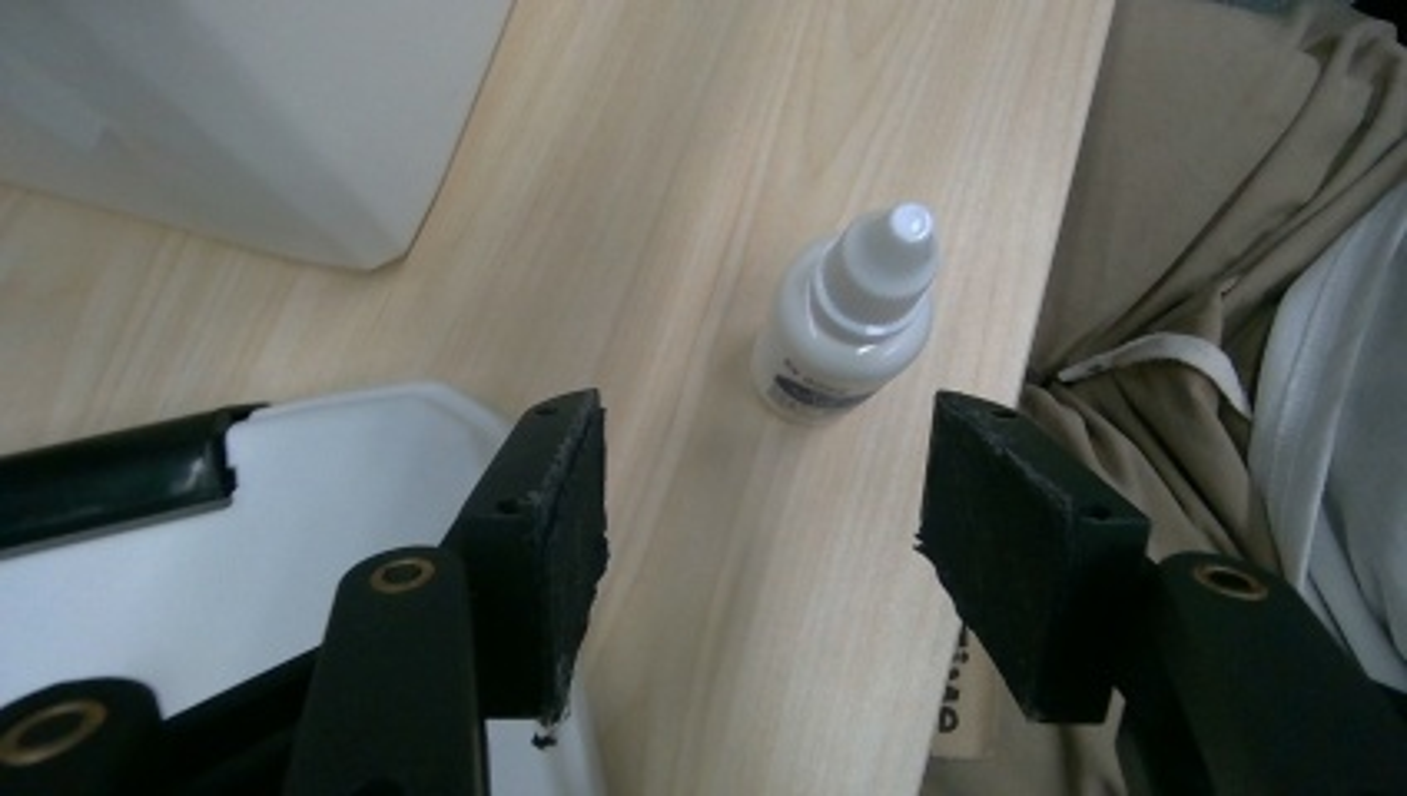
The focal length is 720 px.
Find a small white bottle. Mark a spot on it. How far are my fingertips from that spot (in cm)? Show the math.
Where the fingertips would meet: at (765, 446), depth ≈ 11.4 cm
Small white bottle: at (841, 339), depth ≈ 13.0 cm
Ahead = object depth − fingertip depth = 13.0 − 11.4 = 1.6 cm
Right of the fingertips ≈ 1.5 cm
Down from the fingertips ≈ -1.8 cm
Total distance = √(ahead² + right² + down²) = √(1.6² + 1.5² + (-1.8)²) = 2.8 cm
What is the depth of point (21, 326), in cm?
18.1
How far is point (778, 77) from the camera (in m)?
0.20
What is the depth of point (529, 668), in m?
0.07
